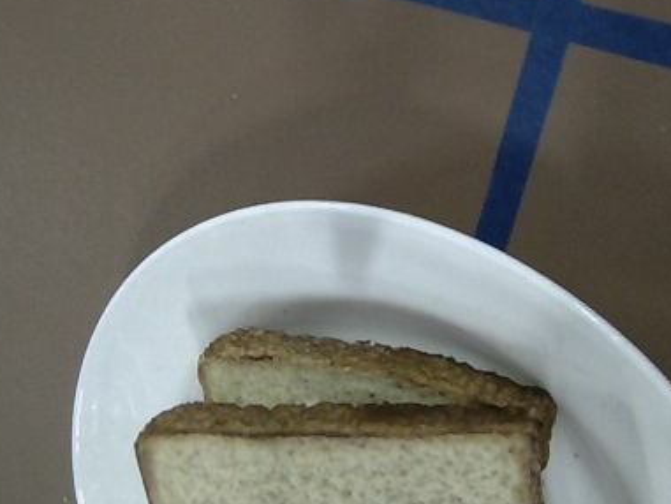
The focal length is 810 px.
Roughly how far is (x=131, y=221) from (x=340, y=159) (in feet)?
0.300

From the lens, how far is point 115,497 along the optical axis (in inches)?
11.61

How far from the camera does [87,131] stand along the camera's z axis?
11.58 inches

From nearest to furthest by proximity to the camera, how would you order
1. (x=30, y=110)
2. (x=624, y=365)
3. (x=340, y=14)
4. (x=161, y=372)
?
(x=624, y=365), (x=340, y=14), (x=161, y=372), (x=30, y=110)

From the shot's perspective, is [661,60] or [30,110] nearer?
[661,60]

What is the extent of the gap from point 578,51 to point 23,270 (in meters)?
0.233

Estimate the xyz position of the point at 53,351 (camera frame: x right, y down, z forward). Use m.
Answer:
(-0.115, 0.040, 0.335)

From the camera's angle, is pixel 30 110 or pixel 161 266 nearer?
pixel 161 266

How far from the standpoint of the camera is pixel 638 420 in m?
0.193

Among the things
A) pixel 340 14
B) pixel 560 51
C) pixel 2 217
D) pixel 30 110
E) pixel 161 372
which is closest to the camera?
pixel 560 51

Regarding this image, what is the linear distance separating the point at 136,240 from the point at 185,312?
51mm

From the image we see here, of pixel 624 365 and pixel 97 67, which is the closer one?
pixel 624 365

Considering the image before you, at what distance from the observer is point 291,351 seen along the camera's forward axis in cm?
24.3

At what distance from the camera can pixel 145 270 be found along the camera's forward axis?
0.250 metres

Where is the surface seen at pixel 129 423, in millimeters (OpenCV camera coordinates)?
(-71, 59, 284)

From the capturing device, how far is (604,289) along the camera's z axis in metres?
0.219

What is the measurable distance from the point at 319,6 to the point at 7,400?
0.229 metres

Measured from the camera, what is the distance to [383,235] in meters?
0.209

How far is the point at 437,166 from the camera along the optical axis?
23.3 cm

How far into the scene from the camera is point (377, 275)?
0.727 feet

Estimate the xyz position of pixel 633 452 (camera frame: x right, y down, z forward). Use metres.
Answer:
(0.073, 0.049, 0.201)

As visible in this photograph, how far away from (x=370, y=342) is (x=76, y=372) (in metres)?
0.147

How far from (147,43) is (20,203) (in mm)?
94
